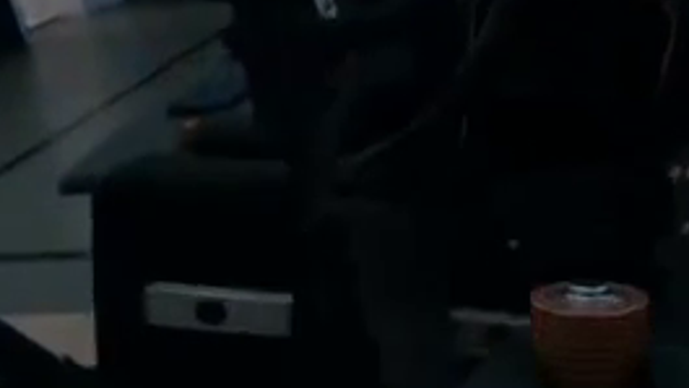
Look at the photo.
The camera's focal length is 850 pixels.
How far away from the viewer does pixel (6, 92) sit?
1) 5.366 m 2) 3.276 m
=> 1
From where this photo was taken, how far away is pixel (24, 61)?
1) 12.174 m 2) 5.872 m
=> 2
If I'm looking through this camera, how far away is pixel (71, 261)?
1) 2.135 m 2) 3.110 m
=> 2
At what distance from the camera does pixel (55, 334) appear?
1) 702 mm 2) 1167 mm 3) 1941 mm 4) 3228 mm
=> 1
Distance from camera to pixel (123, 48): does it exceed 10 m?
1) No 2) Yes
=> 1
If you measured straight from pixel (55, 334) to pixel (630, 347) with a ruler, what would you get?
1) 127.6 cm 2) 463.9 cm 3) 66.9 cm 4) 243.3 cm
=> 3
